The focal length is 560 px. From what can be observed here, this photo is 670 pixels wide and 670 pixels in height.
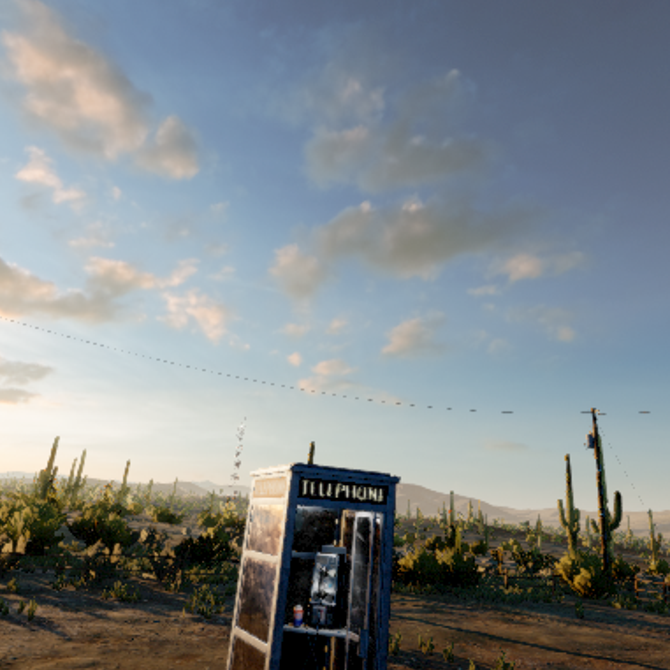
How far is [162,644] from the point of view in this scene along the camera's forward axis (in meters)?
10.7

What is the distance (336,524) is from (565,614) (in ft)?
55.7

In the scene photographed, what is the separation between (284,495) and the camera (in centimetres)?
464

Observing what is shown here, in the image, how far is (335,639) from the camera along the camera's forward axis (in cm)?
530

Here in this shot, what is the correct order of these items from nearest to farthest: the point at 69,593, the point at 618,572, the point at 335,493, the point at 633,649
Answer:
the point at 335,493 < the point at 633,649 < the point at 69,593 < the point at 618,572

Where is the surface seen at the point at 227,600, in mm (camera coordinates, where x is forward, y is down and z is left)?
(16548, 7630, 2900)

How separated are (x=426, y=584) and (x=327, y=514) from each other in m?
19.1

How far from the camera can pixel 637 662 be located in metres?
11.6

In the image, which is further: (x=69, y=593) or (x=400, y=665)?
(x=69, y=593)

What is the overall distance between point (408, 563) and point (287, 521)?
2034cm

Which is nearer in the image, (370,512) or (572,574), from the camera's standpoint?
(370,512)

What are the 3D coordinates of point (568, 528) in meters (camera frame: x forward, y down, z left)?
(45.03, 16.16, -19.40)

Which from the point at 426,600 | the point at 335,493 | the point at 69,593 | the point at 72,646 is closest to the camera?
the point at 335,493

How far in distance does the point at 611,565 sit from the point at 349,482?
121 ft

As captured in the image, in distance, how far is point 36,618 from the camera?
12.2m

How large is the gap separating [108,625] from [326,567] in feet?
29.4

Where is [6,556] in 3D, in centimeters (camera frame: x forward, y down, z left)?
(1805, 674, 968)

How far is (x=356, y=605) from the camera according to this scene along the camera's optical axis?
190 inches

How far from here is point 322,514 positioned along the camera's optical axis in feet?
18.4

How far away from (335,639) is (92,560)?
14.7 metres

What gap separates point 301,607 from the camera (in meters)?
5.16

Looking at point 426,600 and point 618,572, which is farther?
point 618,572

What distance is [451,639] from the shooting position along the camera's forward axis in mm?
12997
